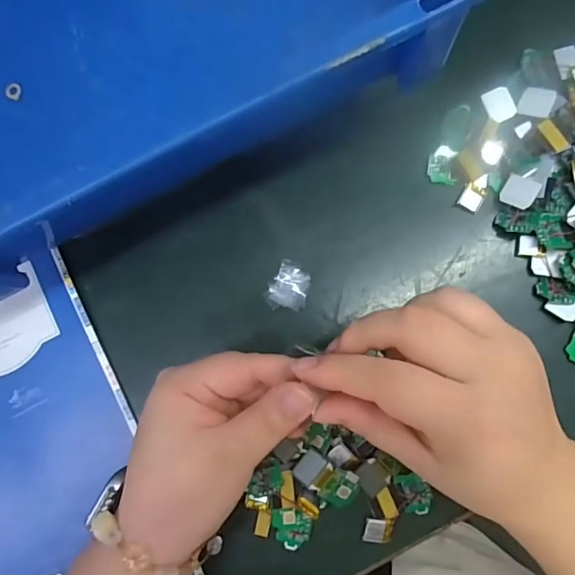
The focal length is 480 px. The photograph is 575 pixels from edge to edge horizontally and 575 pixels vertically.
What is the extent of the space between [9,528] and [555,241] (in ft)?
1.292

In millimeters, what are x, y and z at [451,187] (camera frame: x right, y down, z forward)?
(109, -66, 322)

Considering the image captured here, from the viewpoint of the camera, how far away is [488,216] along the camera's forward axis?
0.318 metres

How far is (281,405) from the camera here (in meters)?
0.213

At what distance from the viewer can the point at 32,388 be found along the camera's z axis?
322 mm

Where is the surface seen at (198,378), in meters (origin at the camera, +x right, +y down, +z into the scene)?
(-0.043, 0.044, 0.234)

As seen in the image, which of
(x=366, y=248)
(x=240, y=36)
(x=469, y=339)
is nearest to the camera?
(x=469, y=339)

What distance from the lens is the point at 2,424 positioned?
1.052 ft

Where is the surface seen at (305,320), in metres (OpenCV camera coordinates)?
(0.012, 0.022, 0.318)

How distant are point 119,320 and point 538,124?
0.991 ft

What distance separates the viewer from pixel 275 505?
29.7 centimetres

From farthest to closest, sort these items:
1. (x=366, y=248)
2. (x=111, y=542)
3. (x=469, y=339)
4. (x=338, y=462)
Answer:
(x=366, y=248) > (x=338, y=462) > (x=111, y=542) > (x=469, y=339)

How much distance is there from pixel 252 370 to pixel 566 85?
277 mm

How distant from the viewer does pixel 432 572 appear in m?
0.340

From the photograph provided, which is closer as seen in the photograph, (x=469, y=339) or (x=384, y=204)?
(x=469, y=339)

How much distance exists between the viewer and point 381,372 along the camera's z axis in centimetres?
20.3

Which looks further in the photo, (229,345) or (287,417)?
(229,345)

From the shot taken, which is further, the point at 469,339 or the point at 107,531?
the point at 107,531

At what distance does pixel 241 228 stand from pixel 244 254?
0.017m

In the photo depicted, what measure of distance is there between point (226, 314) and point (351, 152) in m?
0.136

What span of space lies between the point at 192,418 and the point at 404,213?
0.636ft

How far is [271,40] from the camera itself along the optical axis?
26.7 cm

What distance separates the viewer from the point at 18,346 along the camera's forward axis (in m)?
0.323
